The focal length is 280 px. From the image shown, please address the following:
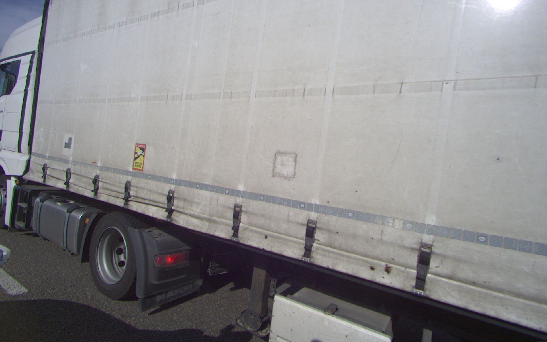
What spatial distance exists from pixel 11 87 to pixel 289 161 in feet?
21.4

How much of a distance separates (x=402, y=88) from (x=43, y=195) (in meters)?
5.03

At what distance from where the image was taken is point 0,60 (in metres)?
5.38

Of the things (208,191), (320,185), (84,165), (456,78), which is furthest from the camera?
(84,165)

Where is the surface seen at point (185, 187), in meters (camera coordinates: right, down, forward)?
(-0.77, 0.07, 2.43)

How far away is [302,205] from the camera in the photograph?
2.05 metres

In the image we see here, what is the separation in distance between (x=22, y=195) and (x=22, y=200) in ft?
0.29

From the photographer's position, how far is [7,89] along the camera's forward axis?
17.9 feet

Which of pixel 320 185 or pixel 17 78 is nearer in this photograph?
pixel 320 185

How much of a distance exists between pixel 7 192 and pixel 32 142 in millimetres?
894

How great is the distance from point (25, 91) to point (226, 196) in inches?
182

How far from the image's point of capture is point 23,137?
4.42 m

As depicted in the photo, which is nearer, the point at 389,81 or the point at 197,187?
the point at 389,81

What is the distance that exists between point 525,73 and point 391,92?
0.59 meters

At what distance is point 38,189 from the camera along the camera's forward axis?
4353 mm

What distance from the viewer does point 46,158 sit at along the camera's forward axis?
3.97 m

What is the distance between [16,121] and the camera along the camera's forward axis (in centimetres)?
465

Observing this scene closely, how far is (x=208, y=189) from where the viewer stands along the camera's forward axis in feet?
7.28

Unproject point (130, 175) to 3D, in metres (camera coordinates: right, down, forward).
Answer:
(-1.48, -0.03, 2.87)

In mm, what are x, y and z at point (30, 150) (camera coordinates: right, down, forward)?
(-3840, -425, 4426)

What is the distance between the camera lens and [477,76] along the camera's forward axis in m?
1.31

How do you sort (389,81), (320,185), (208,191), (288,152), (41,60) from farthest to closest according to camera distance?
(41,60) > (208,191) > (288,152) > (320,185) > (389,81)

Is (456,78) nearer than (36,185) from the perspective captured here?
Yes
